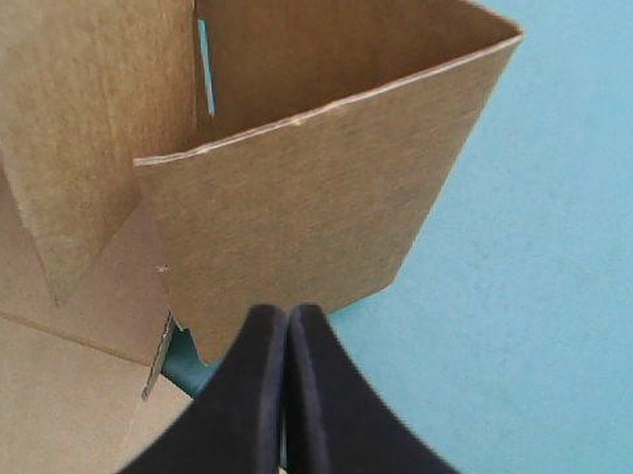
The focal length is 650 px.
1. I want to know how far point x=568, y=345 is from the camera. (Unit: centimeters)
About 36.6 centimeters from the camera.
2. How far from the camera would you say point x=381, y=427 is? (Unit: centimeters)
About 8.2 centimeters.
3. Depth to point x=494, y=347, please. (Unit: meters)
Roughly 0.363 meters from the viewpoint.
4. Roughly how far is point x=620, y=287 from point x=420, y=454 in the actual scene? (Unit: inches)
My estimate is 13.1 inches.
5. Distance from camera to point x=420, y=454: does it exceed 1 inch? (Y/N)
Y
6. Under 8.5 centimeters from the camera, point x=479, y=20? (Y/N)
N
